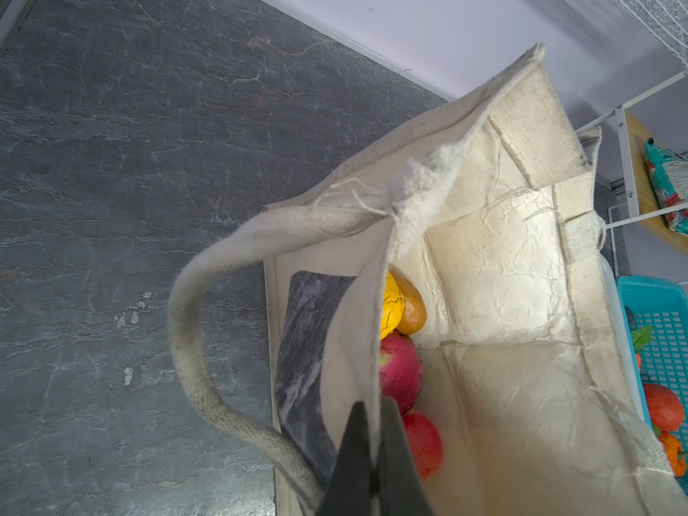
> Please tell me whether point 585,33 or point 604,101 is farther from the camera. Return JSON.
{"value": "point 604,101"}
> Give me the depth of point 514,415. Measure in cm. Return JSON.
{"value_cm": 25.6}
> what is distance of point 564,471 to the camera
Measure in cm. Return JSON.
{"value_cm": 21.4}
